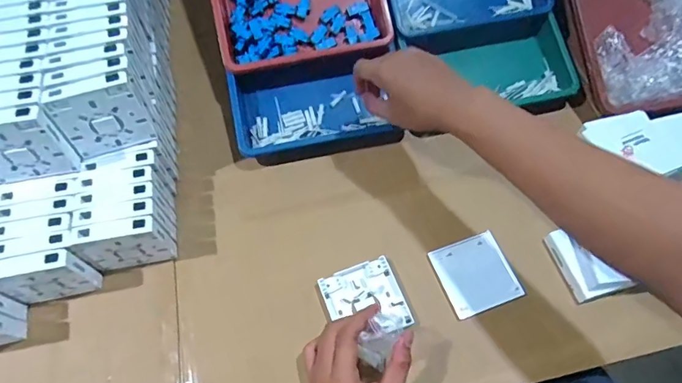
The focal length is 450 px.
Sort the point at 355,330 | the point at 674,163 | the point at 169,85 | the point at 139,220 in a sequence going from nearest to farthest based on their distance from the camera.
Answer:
the point at 355,330
the point at 139,220
the point at 674,163
the point at 169,85

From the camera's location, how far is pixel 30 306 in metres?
0.530

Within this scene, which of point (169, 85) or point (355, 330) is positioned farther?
point (169, 85)

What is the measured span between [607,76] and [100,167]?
0.684 m

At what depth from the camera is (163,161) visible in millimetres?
560

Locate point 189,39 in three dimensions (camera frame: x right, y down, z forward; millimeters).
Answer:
(-241, -242, 716)

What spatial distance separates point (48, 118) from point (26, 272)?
0.521 ft

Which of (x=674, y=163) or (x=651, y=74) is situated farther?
(x=651, y=74)

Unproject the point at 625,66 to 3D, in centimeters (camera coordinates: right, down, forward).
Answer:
(40.6, -17.9, 64.4)

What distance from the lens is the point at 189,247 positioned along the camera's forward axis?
563 millimetres

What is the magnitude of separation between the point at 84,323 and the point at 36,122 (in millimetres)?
238

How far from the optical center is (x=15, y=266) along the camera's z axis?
1.526 feet

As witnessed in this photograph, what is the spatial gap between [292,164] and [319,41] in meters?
0.181

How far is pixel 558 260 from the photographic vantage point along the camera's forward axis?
54.4 centimetres

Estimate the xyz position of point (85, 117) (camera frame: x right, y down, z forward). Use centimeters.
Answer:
(-27.4, -8.0, 48.2)

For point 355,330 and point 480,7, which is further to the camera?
point 480,7

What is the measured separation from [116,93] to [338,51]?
304mm

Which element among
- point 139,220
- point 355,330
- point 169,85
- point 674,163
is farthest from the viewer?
point 169,85

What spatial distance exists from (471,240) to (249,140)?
321mm

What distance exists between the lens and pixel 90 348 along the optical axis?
1.718 feet

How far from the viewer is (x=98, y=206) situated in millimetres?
500

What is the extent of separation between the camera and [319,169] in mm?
627

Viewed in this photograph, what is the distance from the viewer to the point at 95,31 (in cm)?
49.5
